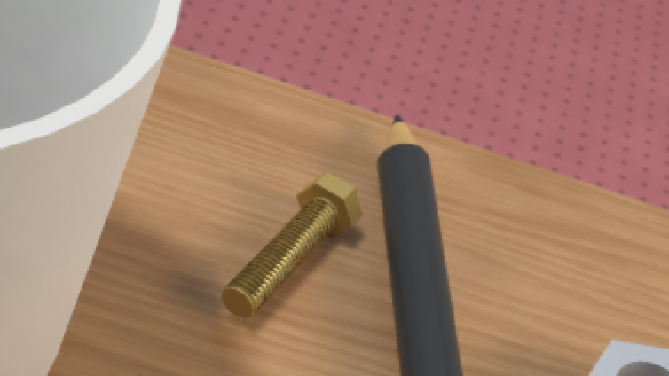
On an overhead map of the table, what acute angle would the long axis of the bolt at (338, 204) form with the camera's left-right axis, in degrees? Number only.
60
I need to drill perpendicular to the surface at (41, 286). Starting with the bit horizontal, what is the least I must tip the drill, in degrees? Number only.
10
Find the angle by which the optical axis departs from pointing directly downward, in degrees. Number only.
48
